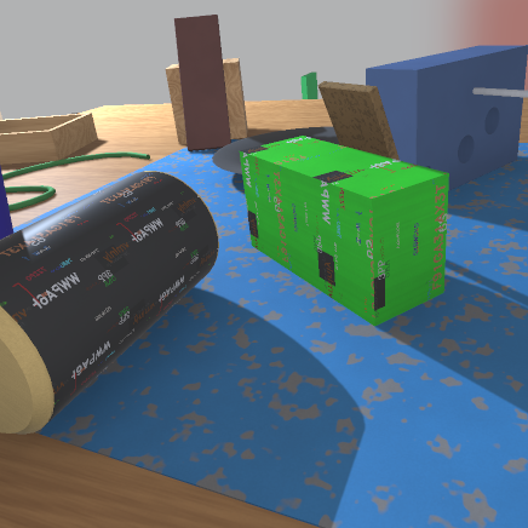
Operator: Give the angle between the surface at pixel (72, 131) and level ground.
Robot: Roughly 90°.
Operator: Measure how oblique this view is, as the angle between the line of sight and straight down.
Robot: Roughly 63°.
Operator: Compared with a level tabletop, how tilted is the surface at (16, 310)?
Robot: Roughly 48°.
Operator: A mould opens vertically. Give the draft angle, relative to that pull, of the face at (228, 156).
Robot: Roughly 72°.
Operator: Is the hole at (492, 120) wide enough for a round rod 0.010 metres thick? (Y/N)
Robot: Y.
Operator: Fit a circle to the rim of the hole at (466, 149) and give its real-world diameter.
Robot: Roughly 0.021 metres.
